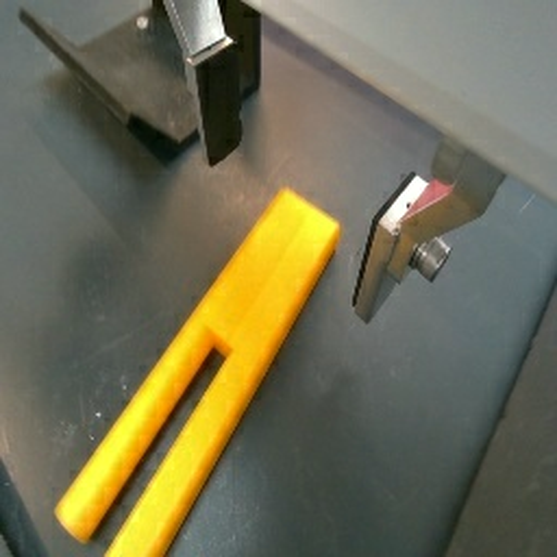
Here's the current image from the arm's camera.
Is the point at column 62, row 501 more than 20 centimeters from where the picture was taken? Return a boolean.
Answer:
False
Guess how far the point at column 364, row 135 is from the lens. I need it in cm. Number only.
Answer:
23.2
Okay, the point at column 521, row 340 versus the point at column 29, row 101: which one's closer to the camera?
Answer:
point at column 521, row 340
